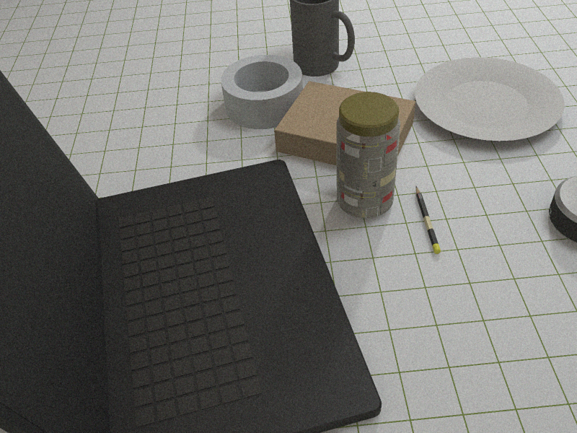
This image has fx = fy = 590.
The z-distance from the camera to the jar at (x=367, y=154) is 60.9 cm.
The vector from the pencil at (x=428, y=222) to the plate at (x=489, y=99) has a length of 26.1 cm.
As far as I can tell, the plate at (x=489, y=99) is 82.3 cm from the camera.
Compared with the spot at pixel (x=141, y=200), the mug at (x=319, y=36) is farther from the lens by 13.6 cm.
The spot at pixel (x=195, y=189) is at a depth of 71.9 cm.
Measured from the camera, the spot at pixel (x=243, y=23) sits behind the spot at pixel (x=255, y=384) by 49.0 cm.
The range from the camera to the pencil at (x=428, y=222) is 66.5 cm.
